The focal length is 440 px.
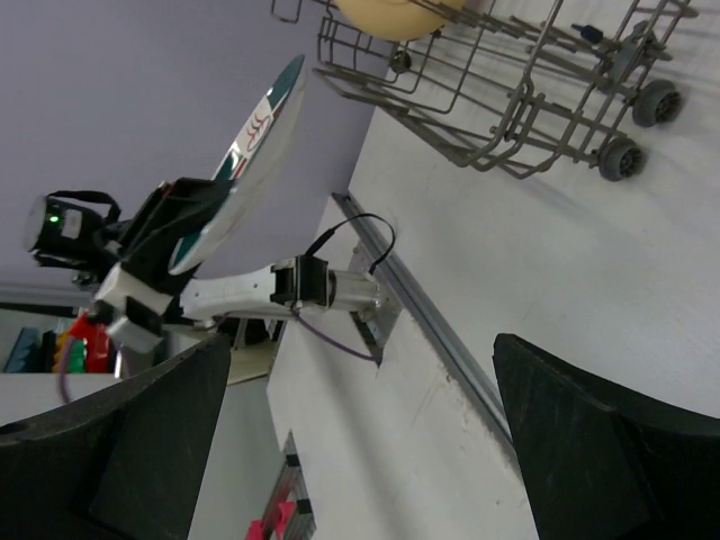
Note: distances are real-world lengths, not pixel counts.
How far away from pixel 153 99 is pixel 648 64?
0.71 metres

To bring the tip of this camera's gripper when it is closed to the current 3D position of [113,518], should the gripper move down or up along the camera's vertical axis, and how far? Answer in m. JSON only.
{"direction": "down", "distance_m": 0.021}

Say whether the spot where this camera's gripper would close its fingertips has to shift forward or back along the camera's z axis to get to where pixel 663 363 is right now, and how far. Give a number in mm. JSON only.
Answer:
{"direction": "forward", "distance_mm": 185}

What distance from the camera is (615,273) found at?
1.229 ft

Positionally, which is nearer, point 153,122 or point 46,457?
point 46,457

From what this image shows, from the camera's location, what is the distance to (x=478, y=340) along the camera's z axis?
51.5 cm

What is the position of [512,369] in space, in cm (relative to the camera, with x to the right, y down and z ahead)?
(4.3, 2.8, 13.0)

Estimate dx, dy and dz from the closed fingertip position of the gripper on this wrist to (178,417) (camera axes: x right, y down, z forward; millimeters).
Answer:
(-44, 12, -42)

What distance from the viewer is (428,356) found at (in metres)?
0.59

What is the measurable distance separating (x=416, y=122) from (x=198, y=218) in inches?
8.92

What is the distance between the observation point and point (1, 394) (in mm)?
2491

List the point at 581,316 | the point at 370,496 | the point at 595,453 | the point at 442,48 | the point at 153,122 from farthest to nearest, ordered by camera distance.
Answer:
the point at 153,122 → the point at 370,496 → the point at 442,48 → the point at 581,316 → the point at 595,453

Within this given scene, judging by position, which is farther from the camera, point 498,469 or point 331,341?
point 331,341

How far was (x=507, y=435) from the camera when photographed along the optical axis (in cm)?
45.8

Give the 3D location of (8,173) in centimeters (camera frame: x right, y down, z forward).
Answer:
(-59.5, -16.5, 72.9)

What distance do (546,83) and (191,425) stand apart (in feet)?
1.57

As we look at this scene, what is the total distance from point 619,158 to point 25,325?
3464 mm

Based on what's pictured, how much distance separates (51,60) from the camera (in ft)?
2.16

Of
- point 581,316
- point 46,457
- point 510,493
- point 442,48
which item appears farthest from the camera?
point 442,48

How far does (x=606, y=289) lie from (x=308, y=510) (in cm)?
74.0

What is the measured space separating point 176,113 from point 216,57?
0.382ft

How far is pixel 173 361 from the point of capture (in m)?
0.11

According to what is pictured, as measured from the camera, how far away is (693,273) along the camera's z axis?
12.68 inches

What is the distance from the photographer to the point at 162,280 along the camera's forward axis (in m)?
0.42

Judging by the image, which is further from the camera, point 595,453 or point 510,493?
point 510,493

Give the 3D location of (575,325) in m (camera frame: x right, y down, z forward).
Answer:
(0.193, 0.048, 0.405)

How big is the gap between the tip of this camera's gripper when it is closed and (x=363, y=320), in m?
0.60
